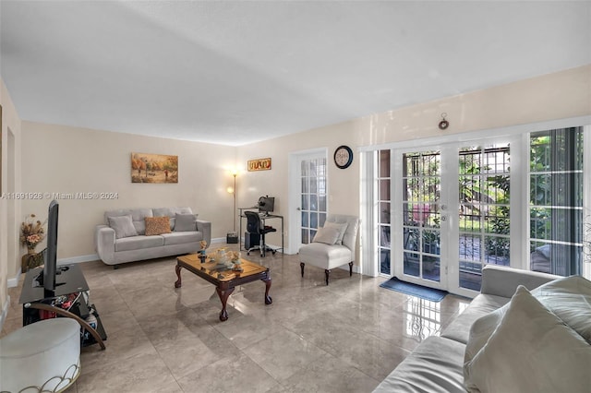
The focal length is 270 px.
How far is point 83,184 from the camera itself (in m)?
4.75

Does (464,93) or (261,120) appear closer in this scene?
(464,93)

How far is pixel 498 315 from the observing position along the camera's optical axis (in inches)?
49.2

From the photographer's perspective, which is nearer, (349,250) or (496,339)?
(496,339)

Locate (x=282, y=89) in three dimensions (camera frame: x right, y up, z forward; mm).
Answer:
(-145, 1153, 2941)

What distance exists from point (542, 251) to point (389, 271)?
5.73ft

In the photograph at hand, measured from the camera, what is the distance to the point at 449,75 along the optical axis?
259 centimetres

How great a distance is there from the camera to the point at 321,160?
495 centimetres

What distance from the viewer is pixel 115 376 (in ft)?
6.09

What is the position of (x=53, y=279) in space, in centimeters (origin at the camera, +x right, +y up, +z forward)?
(-186, -64, 209)

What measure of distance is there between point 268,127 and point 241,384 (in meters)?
3.75

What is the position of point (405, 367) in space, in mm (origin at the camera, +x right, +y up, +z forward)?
(530, -823, 1308)

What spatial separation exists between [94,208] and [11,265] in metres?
1.49

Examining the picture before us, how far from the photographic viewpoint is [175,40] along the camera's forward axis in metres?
1.96

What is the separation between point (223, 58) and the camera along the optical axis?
2240 millimetres

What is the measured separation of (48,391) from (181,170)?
15.6 ft

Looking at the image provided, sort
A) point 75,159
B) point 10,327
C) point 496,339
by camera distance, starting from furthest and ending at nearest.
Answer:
point 75,159
point 10,327
point 496,339

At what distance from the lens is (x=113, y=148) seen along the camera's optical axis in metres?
5.02

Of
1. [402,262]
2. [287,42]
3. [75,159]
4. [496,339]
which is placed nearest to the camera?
[496,339]

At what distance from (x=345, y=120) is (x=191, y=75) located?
7.85 ft

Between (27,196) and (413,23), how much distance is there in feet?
18.7

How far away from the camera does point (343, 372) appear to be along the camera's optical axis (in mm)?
1890

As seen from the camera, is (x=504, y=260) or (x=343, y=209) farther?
(x=343, y=209)
